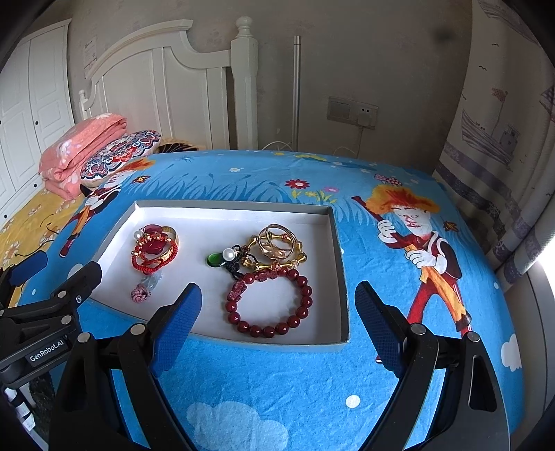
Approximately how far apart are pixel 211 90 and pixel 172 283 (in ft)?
2.575

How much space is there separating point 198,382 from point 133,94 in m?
1.273

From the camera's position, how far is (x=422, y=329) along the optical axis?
6.4cm

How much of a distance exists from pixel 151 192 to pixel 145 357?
377mm

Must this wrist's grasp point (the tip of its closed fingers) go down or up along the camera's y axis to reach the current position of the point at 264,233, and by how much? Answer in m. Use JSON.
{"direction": "up", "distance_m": 0.031}

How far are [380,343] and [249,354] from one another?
0.130 m

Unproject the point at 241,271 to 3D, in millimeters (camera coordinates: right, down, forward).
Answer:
(-41, 46, 228)

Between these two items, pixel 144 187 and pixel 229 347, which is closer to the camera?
pixel 229 347

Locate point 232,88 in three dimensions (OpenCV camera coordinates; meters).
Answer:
(-0.176, -0.536, 0.675)

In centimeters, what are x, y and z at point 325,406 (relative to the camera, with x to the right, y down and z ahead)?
(3.9, 14.6, 12.8)

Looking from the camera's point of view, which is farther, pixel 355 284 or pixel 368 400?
pixel 355 284

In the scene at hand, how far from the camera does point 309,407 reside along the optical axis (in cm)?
12.9

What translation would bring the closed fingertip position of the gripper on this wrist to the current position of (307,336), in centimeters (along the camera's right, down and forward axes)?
(2.5, 6.1, 4.7)

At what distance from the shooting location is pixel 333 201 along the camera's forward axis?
0.335 m

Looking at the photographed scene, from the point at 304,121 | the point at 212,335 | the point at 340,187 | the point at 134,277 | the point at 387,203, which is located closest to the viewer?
the point at 212,335

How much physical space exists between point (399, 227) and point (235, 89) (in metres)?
0.700

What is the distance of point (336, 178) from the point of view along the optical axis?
1.272 ft

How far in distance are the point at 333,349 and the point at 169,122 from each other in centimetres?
107.4

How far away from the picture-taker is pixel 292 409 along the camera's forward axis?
0.128 m

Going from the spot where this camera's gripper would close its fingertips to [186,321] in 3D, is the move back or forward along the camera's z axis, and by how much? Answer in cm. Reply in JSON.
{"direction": "back", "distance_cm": 4.0}

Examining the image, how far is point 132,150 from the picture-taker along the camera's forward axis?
0.588 m

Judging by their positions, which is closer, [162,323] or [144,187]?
[162,323]

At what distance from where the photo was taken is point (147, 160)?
44.9cm

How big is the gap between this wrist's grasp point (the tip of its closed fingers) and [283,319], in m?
0.077

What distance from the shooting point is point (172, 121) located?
82.7 centimetres

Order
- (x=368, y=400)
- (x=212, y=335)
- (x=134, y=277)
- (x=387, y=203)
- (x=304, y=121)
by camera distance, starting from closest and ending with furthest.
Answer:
(x=368, y=400), (x=212, y=335), (x=134, y=277), (x=387, y=203), (x=304, y=121)

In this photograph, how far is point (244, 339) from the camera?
173mm
